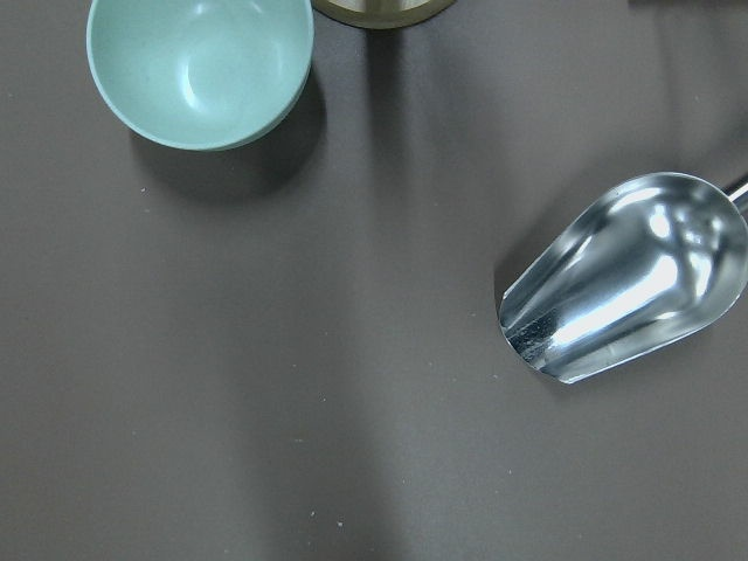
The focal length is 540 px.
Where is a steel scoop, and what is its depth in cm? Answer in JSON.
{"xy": [648, 268], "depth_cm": 32.2}
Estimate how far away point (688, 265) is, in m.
0.318
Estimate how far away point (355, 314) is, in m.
0.358
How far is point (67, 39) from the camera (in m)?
0.370
